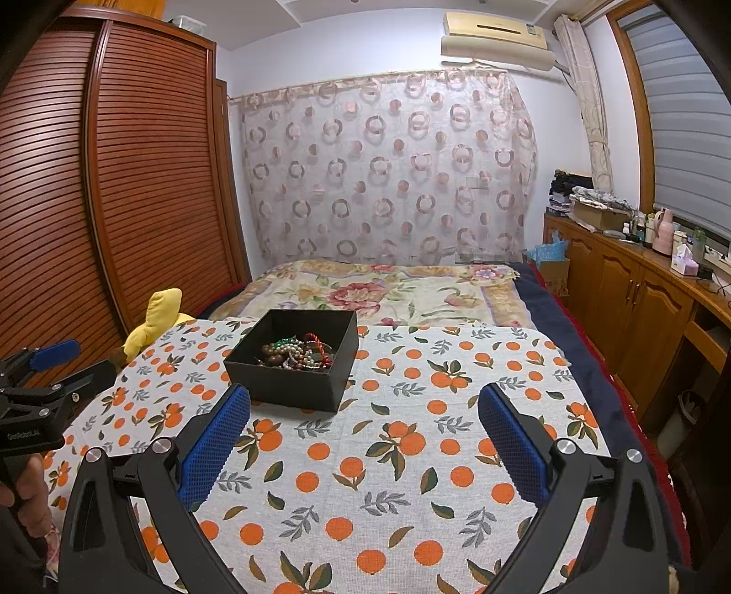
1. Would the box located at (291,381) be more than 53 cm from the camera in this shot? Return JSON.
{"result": false}
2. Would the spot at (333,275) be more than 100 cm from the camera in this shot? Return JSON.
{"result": true}
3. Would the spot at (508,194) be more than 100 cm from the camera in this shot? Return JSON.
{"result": true}
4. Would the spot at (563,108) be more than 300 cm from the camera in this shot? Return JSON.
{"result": false}
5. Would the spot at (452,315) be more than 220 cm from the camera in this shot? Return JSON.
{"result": false}
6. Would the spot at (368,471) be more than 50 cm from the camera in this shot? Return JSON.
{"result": false}
